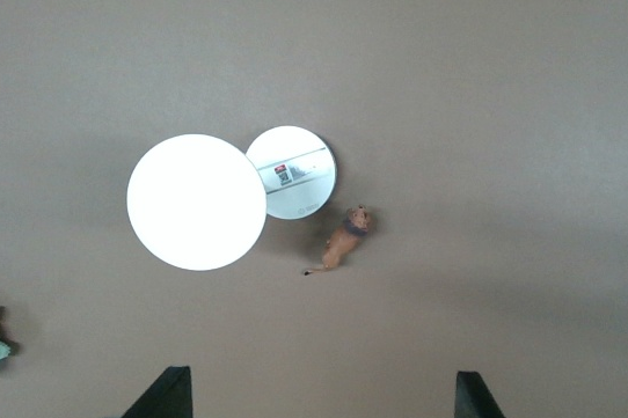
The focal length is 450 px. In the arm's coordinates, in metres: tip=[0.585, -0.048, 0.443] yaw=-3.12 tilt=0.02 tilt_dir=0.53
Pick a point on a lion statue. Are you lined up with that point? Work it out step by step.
Lion statue: at (345, 237)
Going straight down, the gripper lands at: (351, 245)
Offset right in the image ≈ -0.006 m
Offset up in the image ≈ 0.010 m
Image right, in the arm's axes = (cos(yaw), sin(yaw)) = (cos(-3.12), sin(-3.12)) = (-1.000, -0.022)
Image up, in the arm's axes = (-sin(yaw), cos(yaw)) = (0.022, -1.000)
Move = offset right × image right + offset up × image up = -0.006 × (-1.000, -0.022) + 0.010 × (0.022, -1.000) = (0.006, -0.010) m
Target = tip + move = (0.585, -0.048) + (0.006, -0.010) = (0.591, -0.058) m
Distance to move = √(0.006² + (-0.010)²) = 0.012 m
Lined up (within 0.02 m)? 0.012 < 0.02, so yes
